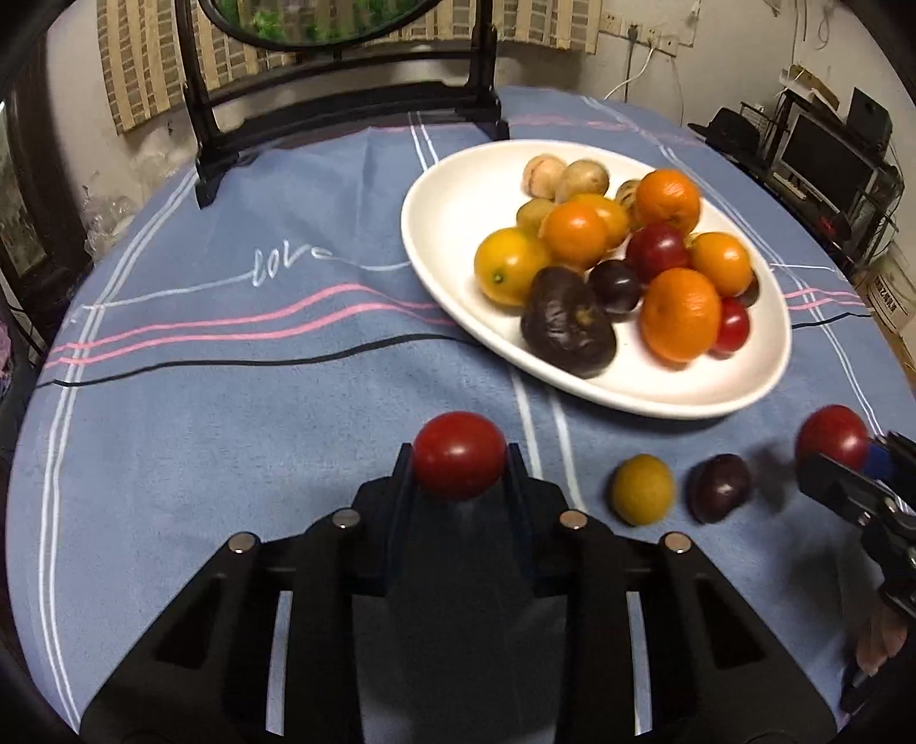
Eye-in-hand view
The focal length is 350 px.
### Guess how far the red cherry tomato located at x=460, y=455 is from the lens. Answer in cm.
10.2

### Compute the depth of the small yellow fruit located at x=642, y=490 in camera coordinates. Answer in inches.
4.3

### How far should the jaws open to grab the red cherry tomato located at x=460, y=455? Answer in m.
0.030

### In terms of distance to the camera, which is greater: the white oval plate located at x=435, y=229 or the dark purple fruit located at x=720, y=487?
white oval plate

